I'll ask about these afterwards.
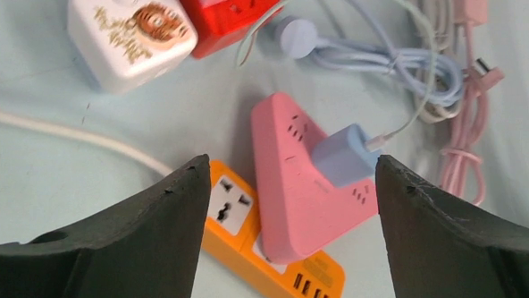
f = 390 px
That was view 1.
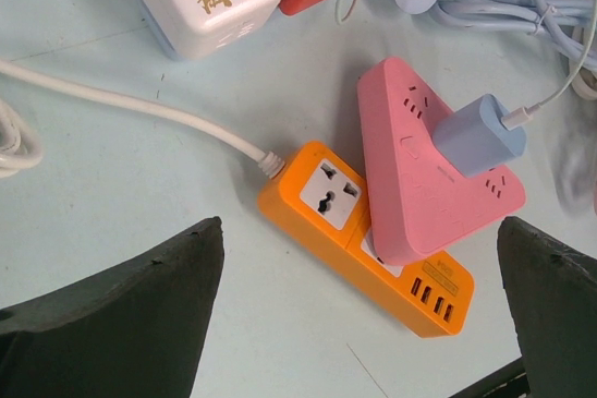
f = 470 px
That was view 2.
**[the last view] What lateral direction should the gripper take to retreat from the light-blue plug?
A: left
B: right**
A

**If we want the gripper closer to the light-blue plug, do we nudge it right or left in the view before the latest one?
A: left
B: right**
B

